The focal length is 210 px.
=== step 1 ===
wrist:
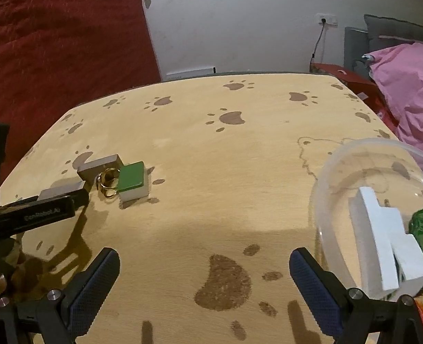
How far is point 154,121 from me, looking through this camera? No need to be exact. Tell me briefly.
Maybe 345 mm.
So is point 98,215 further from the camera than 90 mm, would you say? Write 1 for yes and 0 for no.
1
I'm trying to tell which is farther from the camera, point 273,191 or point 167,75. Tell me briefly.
Point 167,75 is the more distant one.
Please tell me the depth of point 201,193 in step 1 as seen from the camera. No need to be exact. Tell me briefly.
Approximately 210 mm.
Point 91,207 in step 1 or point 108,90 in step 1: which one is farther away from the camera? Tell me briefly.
Point 108,90 in step 1, I'd say.
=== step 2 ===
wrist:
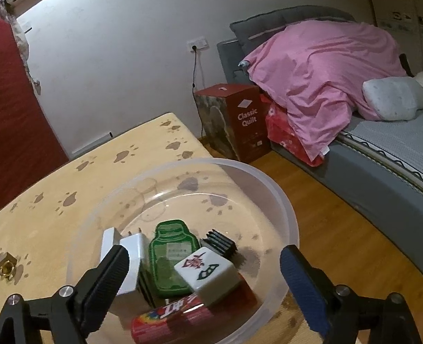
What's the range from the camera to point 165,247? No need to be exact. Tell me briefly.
Depth: 163 mm.
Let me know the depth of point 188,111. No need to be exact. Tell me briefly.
Approximately 1794 mm.
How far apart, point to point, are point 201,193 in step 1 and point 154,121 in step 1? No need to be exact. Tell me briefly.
They're about 192 mm apart.
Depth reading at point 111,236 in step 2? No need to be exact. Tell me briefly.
Roughly 195 mm.
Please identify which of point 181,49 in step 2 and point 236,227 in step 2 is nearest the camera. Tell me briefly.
It looks like point 236,227 in step 2 is nearer.
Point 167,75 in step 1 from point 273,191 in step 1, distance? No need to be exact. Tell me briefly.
I'd say 1710 mm.
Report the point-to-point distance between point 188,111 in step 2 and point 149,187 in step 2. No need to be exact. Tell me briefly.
I get 1614 mm.
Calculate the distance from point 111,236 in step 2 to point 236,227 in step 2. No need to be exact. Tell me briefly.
They're about 129 mm apart.
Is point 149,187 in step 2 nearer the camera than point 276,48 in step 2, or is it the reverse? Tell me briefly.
Point 149,187 in step 2, it seems.
